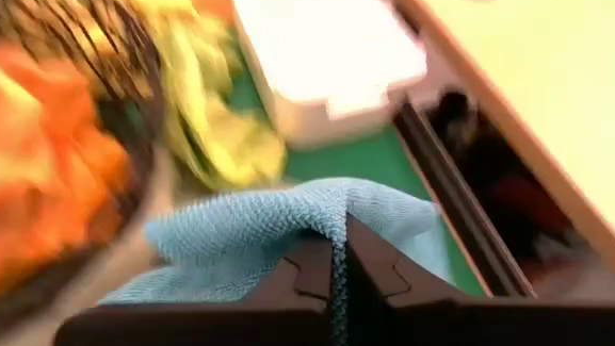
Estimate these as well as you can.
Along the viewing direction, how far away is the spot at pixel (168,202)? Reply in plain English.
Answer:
Approximately 22.8 cm.
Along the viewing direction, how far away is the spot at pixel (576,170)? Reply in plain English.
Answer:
Approximately 34.0 cm.
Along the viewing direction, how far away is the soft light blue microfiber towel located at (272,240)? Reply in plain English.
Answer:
Approximately 9.7 cm.
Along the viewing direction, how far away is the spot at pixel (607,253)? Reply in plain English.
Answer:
Approximately 32.2 cm.
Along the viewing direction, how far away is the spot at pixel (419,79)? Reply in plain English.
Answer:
Approximately 30.3 cm.
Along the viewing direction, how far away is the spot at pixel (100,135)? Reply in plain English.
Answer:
Approximately 27.0 cm.
